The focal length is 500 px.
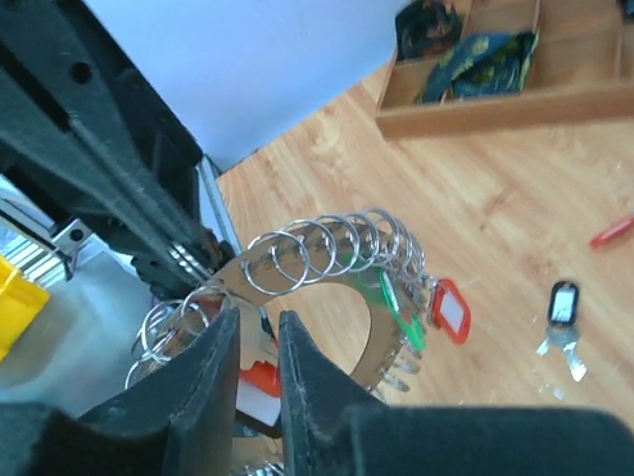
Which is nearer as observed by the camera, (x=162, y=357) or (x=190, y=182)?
(x=162, y=357)

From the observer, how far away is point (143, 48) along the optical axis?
686 millimetres

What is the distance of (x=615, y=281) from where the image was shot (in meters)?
0.46

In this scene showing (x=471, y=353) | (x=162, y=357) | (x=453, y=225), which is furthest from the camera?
(x=453, y=225)

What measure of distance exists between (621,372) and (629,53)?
1.157 feet

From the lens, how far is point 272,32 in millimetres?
741

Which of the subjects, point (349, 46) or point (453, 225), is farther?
point (349, 46)

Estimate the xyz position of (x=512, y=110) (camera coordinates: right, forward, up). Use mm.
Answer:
(216, 574, 140)

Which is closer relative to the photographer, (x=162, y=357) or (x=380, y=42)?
(x=162, y=357)

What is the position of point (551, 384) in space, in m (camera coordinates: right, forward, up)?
(0.198, 0.431, -0.124)

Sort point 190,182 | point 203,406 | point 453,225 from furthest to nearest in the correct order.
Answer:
1. point 453,225
2. point 190,182
3. point 203,406

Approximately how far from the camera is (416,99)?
2.195 feet

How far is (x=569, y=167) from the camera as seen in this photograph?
540 millimetres

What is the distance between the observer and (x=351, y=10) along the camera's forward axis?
30.01 inches

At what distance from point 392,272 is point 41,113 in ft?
0.46

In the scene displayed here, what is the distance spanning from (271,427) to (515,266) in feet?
1.25

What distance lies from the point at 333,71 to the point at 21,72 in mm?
695

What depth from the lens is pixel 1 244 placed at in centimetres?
98.8

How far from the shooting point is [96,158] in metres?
0.17

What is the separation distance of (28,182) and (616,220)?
494mm

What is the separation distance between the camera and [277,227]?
0.67 meters

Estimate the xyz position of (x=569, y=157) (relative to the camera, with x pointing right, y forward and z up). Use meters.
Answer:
(0.265, 0.547, 0.085)

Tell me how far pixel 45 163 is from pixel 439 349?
1.338 ft
